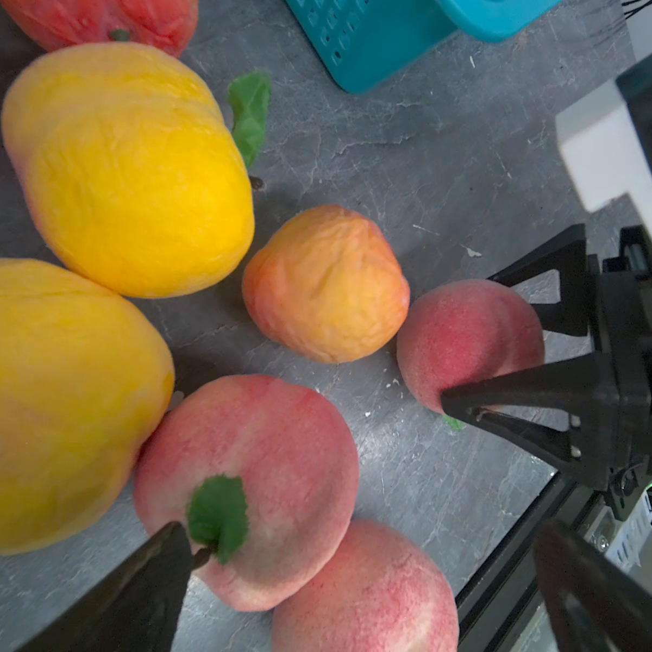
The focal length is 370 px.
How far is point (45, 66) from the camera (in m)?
0.104
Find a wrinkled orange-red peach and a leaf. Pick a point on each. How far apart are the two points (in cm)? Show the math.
Wrinkled orange-red peach: pixel (323, 283), depth ≈ 14.3 cm
Leaf: pixel (250, 89), depth ≈ 13.9 cm
Gap across the image ≈ 7.4 cm
Depth gap = 14.3 - 13.9 = 0.4 cm
Total distance = sqrt(gap across the image^2 + depth gap^2) = sqrt(7.4^2 + 0.4^2) = 7.4 cm
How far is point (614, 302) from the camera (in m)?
0.155
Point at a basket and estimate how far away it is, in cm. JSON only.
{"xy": [370, 37], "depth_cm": 17.9}
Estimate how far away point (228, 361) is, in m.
0.179
